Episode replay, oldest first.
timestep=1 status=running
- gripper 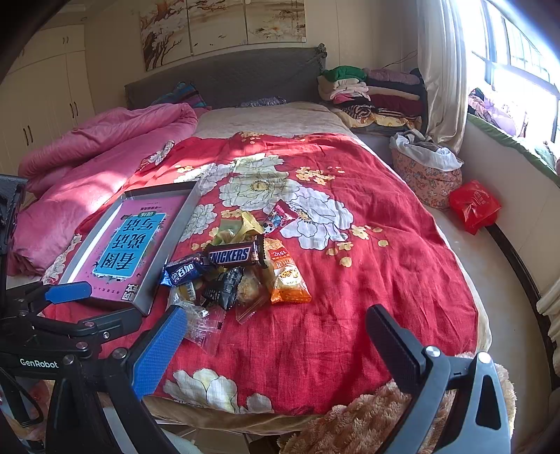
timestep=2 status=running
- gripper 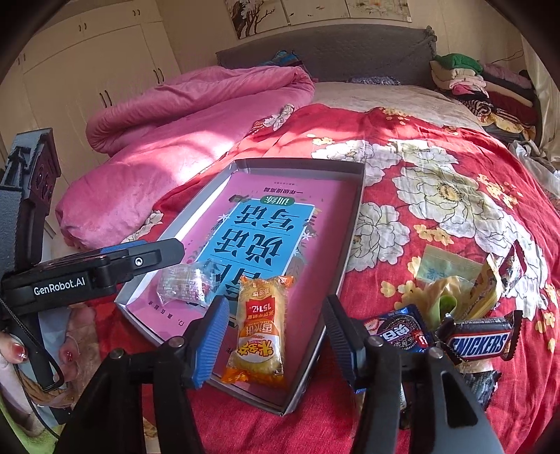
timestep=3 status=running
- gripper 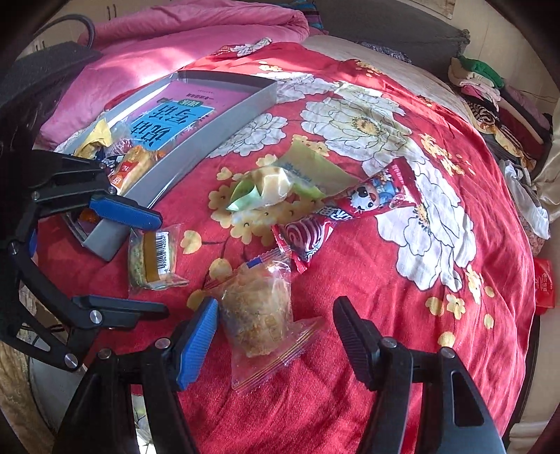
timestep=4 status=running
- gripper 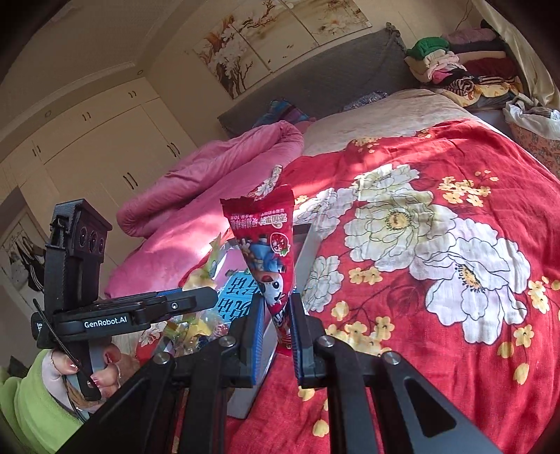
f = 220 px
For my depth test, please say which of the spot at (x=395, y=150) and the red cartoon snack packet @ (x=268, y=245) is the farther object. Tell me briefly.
That would be the spot at (x=395, y=150).

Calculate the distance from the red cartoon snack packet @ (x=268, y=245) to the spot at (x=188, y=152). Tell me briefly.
Looks like 3.150 m.

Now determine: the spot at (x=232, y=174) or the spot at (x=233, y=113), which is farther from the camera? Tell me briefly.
the spot at (x=233, y=113)

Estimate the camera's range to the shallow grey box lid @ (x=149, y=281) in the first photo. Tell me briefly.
Roughly 0.257 m from the viewpoint.

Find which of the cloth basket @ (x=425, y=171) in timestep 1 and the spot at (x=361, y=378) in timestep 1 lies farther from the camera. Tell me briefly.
It would be the cloth basket @ (x=425, y=171) in timestep 1.

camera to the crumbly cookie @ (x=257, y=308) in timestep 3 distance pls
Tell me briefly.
Maybe 0.109 m.

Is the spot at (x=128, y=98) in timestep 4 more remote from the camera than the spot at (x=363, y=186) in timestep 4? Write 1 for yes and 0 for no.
1

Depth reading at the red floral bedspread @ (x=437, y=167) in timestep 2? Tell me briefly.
Somewhere near 0.267 m.

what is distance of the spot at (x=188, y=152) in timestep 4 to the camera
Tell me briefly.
I'd estimate 2.671 m.

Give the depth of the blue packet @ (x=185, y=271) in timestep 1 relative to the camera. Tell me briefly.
The blue packet @ (x=185, y=271) in timestep 1 sits about 0.248 m away.

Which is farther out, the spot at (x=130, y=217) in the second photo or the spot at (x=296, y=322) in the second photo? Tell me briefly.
The spot at (x=130, y=217) in the second photo, by depth.

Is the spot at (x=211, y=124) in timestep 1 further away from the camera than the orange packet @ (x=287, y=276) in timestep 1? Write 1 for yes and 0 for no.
1

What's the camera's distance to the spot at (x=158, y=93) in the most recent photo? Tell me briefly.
About 2.246 m from the camera.

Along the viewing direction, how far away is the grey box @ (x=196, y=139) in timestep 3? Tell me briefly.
Around 0.178 m.

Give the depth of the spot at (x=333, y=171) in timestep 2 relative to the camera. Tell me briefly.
I'd say 0.298 m.

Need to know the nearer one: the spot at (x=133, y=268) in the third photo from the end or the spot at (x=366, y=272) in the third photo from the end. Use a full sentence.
It looks like the spot at (x=133, y=268) in the third photo from the end is nearer.

